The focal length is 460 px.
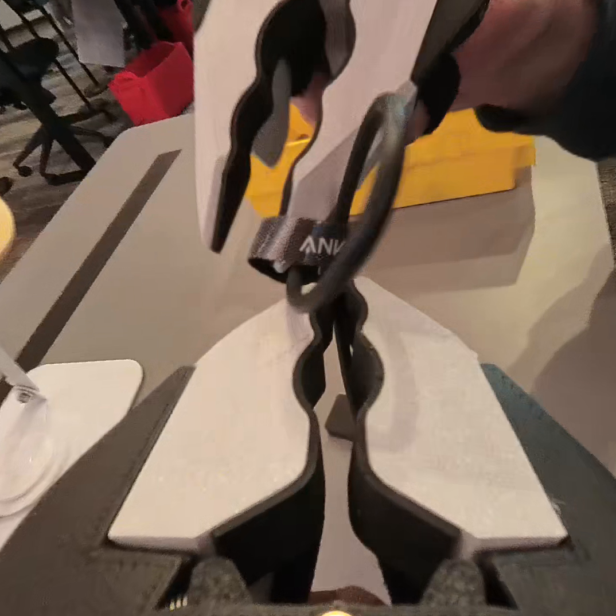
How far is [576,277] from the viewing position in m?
0.349

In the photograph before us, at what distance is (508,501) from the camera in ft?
0.212

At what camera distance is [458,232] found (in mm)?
428

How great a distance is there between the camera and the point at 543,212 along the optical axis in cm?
40.3

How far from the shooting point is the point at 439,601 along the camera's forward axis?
0.174ft

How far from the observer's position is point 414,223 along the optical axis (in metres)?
0.456

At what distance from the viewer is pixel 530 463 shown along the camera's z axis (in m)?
0.070

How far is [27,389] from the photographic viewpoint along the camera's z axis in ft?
1.523

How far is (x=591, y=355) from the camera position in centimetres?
30.6
